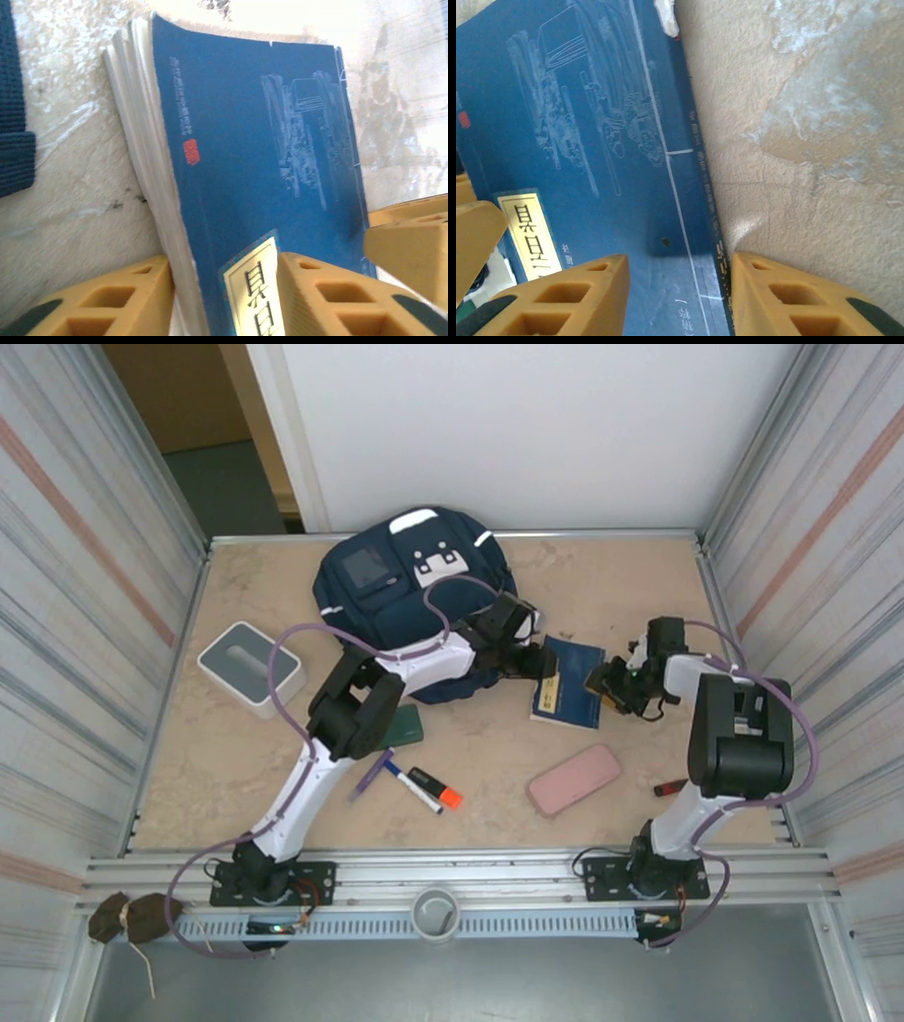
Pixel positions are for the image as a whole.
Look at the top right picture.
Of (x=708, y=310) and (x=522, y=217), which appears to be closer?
(x=708, y=310)

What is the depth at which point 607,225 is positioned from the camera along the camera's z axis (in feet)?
0.344

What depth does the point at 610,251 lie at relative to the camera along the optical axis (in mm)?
109

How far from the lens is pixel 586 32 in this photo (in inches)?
3.37

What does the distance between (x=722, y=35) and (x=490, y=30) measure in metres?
0.096

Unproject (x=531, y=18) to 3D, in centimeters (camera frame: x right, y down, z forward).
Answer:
(-5.2, -5.2, 9.6)

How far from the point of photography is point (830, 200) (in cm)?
7.0

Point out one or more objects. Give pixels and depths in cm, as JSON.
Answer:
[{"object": "booklets", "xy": [582, 126], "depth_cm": 9.7}]

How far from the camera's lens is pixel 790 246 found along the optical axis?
0.079 meters

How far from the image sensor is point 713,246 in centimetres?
8.8

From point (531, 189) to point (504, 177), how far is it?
0.067ft

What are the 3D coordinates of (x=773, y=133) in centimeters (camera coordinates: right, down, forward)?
(2.5, -0.9, 7.3)

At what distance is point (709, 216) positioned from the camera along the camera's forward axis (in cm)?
8.6

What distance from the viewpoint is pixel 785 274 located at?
0.074m

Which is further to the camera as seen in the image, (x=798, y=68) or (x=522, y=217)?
(x=522, y=217)

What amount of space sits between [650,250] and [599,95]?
56 mm

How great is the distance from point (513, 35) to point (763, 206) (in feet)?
0.357
